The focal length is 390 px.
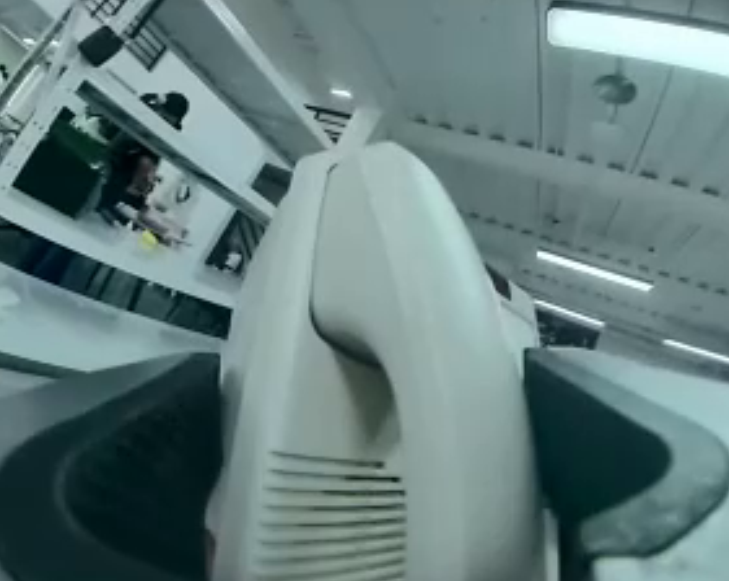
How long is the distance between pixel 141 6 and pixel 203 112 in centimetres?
486.8

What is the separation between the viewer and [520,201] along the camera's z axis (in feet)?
13.022

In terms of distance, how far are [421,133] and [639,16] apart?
2395 millimetres

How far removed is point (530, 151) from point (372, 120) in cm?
134.0

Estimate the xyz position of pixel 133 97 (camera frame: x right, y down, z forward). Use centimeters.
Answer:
(-70.1, -52.9, 96.1)

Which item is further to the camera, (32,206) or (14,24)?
(14,24)

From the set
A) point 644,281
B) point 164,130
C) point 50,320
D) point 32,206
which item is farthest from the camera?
point 644,281

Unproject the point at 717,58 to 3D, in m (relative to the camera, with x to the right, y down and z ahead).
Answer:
(1.362, -0.758, 0.984)

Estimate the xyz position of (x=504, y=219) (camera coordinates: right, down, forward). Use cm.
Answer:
(176.7, -83.4, 472.5)

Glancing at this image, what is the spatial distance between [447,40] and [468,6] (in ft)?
1.200

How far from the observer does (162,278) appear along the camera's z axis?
137.1cm

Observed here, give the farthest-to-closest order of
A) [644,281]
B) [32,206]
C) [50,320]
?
[644,281], [50,320], [32,206]

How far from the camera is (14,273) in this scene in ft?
4.406

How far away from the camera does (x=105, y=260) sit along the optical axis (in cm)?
114.4

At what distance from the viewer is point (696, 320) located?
483.5 centimetres

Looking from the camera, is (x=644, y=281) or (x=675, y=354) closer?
(x=644, y=281)

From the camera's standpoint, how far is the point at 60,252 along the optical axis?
200.9 cm

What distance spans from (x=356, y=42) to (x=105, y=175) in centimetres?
200.6

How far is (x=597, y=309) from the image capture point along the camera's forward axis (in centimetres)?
568.3

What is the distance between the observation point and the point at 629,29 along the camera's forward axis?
1.079m

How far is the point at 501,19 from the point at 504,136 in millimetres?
1289

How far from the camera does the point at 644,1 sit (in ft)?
3.924

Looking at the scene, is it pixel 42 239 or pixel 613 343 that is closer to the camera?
pixel 42 239
